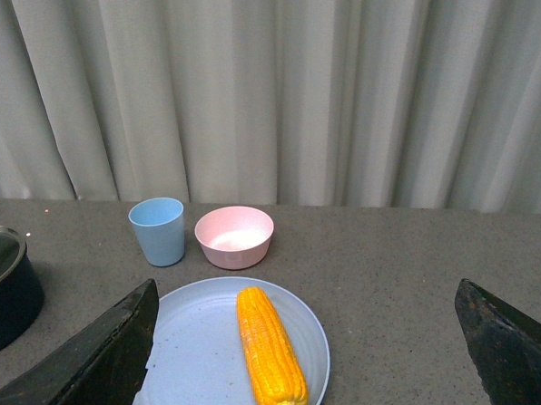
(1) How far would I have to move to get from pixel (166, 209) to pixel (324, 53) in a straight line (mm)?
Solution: about 344 mm
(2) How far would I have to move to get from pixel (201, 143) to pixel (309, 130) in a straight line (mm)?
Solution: about 195 mm
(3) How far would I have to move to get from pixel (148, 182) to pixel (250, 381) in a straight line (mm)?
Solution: about 438 mm
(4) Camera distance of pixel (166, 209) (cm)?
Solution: about 55.6 cm
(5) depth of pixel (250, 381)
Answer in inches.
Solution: about 14.6 in
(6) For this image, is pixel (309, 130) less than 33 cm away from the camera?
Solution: no
